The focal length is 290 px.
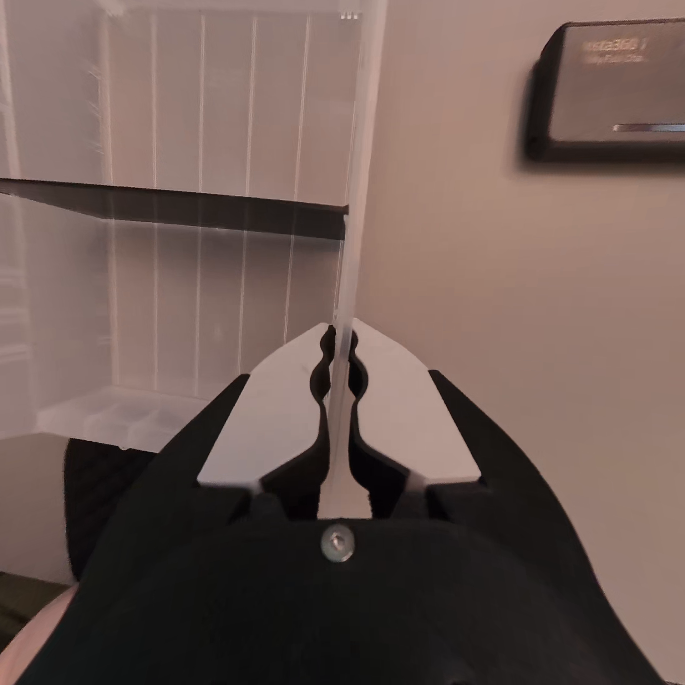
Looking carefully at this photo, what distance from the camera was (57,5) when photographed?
0.170 metres

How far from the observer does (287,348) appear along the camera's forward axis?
10.8 cm

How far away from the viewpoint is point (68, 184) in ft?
0.435

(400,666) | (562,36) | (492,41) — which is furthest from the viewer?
(492,41)

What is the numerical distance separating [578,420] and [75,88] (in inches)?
15.85

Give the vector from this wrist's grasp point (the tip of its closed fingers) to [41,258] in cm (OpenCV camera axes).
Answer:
(-19.1, -4.6, 3.9)

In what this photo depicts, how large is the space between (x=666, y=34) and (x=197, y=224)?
0.902ft

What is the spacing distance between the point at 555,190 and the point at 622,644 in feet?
0.705

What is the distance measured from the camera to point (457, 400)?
85 mm

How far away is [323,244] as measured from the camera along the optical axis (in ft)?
0.652

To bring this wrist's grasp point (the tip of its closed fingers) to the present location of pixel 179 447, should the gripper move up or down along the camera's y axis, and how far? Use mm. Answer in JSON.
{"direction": "down", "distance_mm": 33}

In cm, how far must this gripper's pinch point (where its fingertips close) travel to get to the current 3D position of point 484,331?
11.2

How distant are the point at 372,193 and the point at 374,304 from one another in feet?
0.240

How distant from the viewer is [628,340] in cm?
18.8

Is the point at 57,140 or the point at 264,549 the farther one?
the point at 57,140

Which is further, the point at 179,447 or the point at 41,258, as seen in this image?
the point at 41,258

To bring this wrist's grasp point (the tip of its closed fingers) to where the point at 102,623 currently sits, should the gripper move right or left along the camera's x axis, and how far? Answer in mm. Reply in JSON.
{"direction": "left", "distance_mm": 34}

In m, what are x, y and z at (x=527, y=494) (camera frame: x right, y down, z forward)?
(0.039, 0.032, 0.061)

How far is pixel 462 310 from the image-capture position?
0.197 meters

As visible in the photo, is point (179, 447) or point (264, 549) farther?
point (179, 447)

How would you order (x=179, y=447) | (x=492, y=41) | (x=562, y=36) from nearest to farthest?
1. (x=179, y=447)
2. (x=562, y=36)
3. (x=492, y=41)

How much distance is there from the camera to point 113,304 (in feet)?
0.738

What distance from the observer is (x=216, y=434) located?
7.5 cm

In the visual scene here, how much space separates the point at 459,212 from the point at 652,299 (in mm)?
133

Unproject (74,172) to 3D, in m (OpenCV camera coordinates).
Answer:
(-0.181, -0.115, 0.194)

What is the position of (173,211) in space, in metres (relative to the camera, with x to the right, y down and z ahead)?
(-0.098, -0.076, 0.167)

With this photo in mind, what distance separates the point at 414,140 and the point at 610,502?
0.286m
